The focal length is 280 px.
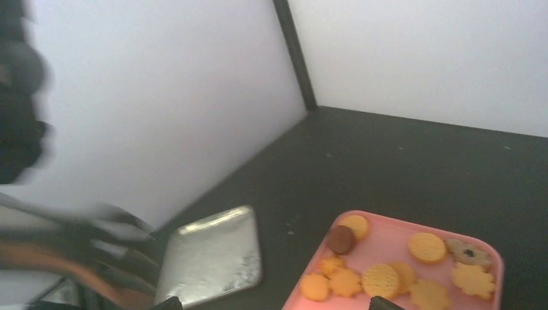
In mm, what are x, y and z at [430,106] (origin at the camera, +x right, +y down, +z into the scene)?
(360, -113, 629)

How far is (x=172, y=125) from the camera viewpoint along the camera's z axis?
68.0 centimetres

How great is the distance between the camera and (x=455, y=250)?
0.361 meters

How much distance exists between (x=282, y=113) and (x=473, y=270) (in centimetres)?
64.7

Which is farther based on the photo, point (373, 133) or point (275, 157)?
point (275, 157)

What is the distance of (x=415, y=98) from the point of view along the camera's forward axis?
0.644m

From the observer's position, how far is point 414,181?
1.630ft

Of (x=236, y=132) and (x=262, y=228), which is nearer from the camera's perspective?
(x=262, y=228)

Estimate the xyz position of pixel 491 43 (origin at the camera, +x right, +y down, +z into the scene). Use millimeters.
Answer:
(380, -194, 477)

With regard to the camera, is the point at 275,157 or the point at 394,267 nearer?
the point at 394,267

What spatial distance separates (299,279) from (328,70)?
0.585 m

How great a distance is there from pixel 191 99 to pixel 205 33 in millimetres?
162

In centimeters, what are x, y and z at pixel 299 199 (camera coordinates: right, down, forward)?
(5.8, 8.8, 56.3)

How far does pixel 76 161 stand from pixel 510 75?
2.758 ft

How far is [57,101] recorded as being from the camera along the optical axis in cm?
53.3

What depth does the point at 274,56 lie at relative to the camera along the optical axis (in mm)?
815

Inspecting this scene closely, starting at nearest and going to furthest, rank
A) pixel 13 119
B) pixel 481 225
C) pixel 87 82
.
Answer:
pixel 13 119 → pixel 481 225 → pixel 87 82

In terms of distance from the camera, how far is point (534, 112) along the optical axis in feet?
1.606

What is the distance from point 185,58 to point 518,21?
63.2cm

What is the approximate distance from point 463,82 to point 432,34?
0.372 ft

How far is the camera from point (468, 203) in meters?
0.423

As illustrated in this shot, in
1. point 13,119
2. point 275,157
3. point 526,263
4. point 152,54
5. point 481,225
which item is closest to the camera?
point 13,119

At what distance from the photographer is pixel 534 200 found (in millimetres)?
392
